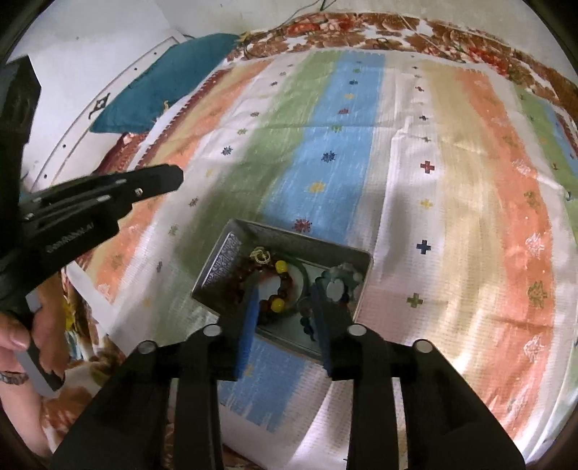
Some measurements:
Prompt: Measured from the camera, is the spot at (x=397, y=197) farther than the spot at (x=227, y=208)? True or false?
Response: false

Prompt: Which of the spot at (x=251, y=275) and the spot at (x=310, y=348) is the camera farther from?
Response: the spot at (x=251, y=275)

Prompt: Distance of the spot at (x=228, y=292) from the lens? Spell it out.
Response: two hundred thirty-one millimetres

Prompt: i need the depth for the spot at (x=465, y=341)
Spell it out.
Response: one hundred forty-seven millimetres

Prompt: Give me the direct distance from the spot at (x=404, y=259) to the spot at (x=251, y=275). Spell it out.
Response: one hundred sixty-two millimetres

Prompt: Please tell me the depth of the spot at (x=404, y=259) as seen from the camera. Spell it out.
Response: two hundred six millimetres

